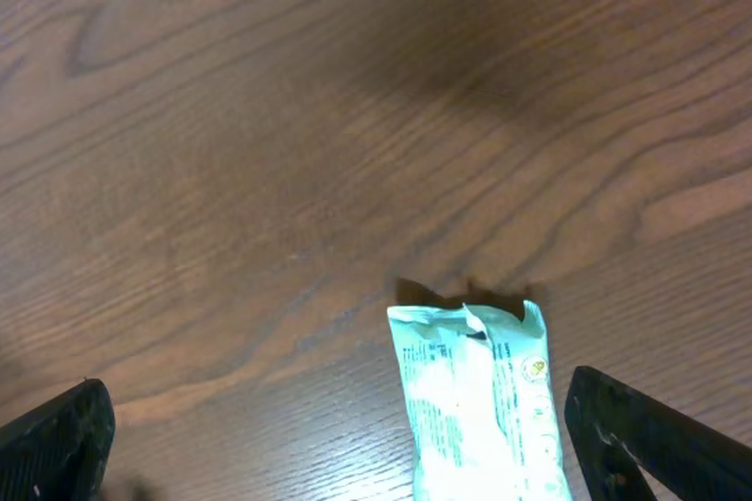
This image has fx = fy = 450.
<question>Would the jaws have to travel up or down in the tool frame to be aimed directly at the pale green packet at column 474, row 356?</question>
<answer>down</answer>
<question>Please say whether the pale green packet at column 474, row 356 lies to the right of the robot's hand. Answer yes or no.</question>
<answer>Yes</answer>
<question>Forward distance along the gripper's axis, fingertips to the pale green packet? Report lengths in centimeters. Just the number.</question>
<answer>10.7</answer>
